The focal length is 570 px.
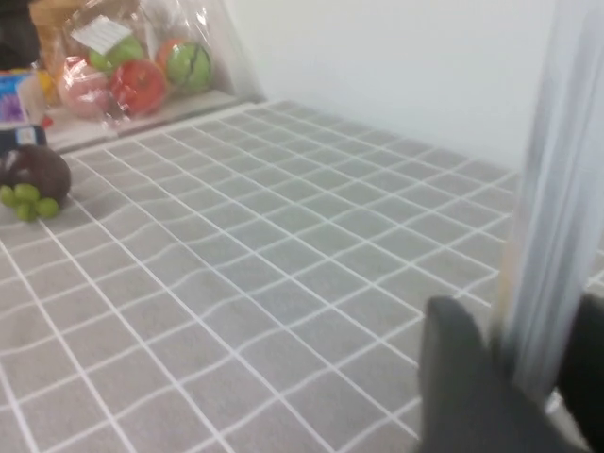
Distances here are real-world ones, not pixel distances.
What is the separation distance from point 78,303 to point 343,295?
20.3 cm

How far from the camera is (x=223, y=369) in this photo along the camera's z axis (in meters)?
0.362

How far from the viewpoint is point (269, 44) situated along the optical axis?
853mm

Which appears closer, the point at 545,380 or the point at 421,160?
the point at 545,380

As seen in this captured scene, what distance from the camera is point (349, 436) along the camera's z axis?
0.306m

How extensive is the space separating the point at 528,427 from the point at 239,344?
32.4 cm

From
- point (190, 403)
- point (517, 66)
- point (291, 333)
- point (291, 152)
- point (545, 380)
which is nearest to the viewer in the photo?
point (545, 380)

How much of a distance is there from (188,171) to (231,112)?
0.245 metres

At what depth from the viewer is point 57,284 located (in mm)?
467

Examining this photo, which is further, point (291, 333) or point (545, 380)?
point (291, 333)

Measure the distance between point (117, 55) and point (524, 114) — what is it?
63.1cm

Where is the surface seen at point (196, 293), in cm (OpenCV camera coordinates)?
(-7.6, 4.7, 44.2)

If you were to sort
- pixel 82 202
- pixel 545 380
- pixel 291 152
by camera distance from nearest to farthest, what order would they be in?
pixel 545 380
pixel 82 202
pixel 291 152

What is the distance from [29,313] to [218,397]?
183mm

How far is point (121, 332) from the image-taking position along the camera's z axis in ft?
1.328

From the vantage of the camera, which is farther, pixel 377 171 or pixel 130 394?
pixel 377 171

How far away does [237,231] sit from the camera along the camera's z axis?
53.0cm

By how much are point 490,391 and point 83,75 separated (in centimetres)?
91.3

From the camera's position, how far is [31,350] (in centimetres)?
39.4

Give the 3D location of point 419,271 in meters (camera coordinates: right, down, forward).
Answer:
(0.097, 0.030, 0.444)

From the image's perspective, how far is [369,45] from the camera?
2.221 feet

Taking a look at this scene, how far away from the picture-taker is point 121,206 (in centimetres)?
59.9

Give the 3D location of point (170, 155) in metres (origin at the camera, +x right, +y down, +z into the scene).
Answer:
(-0.161, -0.101, 0.740)
